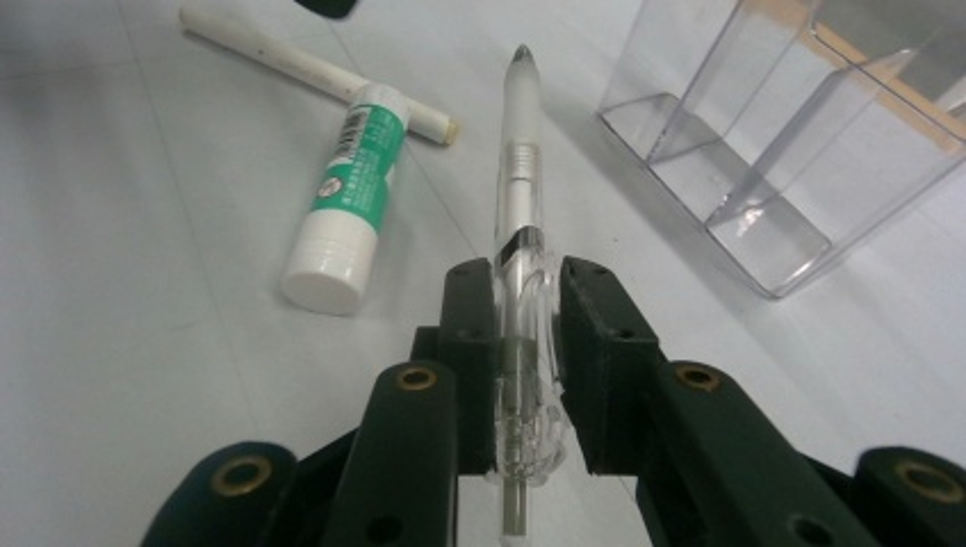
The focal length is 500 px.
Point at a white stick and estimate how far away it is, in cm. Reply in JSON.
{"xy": [292, 62], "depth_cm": 22.7}
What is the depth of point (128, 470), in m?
0.134
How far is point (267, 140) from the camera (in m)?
0.209
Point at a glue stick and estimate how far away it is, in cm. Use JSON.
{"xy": [333, 254], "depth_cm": 15.4}
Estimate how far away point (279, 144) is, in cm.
20.8
